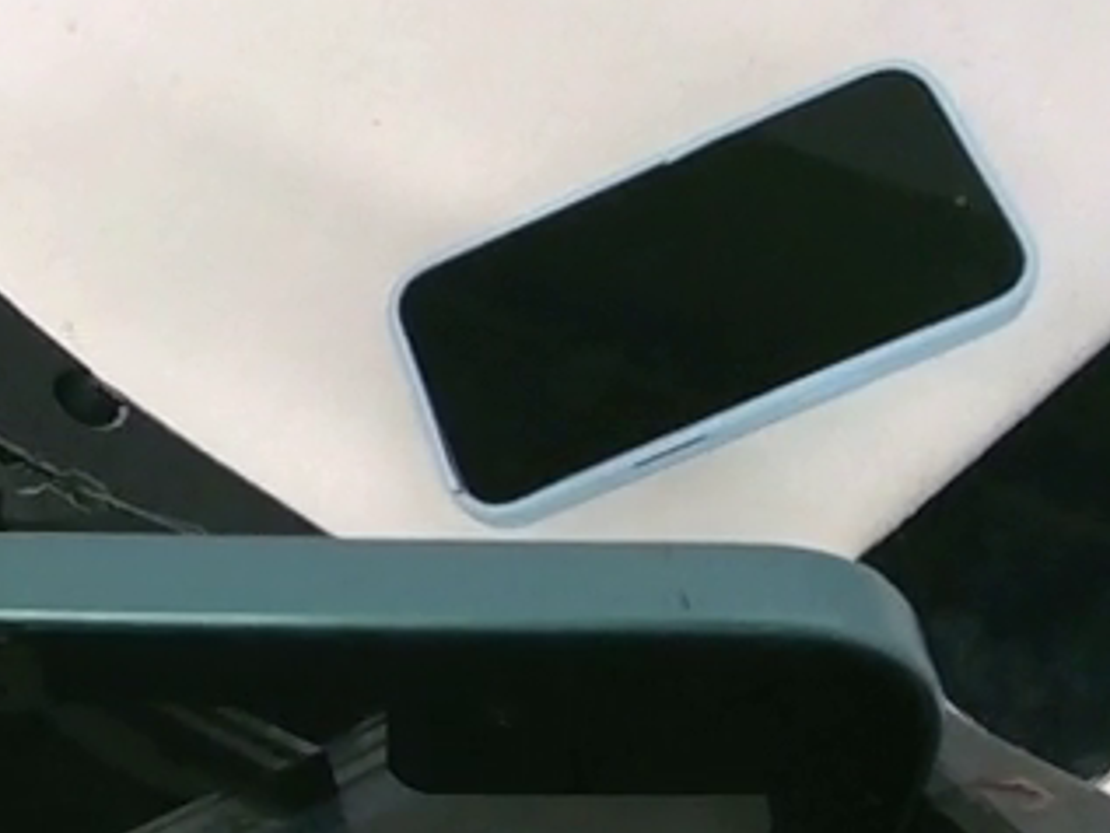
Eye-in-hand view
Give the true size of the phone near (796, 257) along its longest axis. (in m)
0.152

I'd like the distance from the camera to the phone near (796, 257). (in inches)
14.9

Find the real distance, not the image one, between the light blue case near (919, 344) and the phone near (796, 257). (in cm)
3.8

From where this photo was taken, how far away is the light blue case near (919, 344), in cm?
36.5

